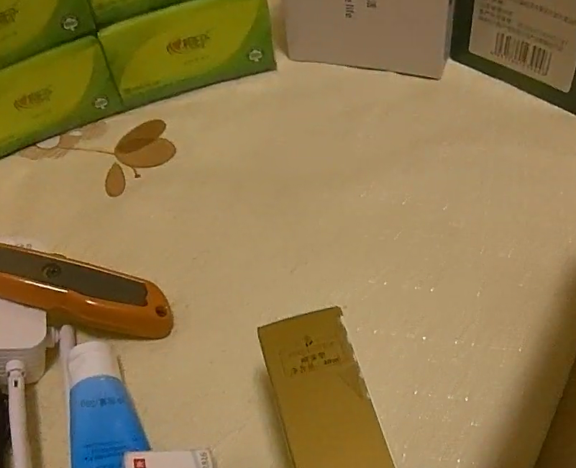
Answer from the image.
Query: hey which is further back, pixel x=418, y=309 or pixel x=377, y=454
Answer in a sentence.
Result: Ranking pixel x=418, y=309 and pixel x=377, y=454 by depth, the farther comes out as pixel x=418, y=309.
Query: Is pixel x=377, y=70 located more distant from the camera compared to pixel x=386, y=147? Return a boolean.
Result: true
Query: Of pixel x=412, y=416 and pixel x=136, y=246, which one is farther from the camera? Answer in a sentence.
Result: Given pixel x=136, y=246 and pixel x=412, y=416, the farther one from the lens is pixel x=136, y=246.
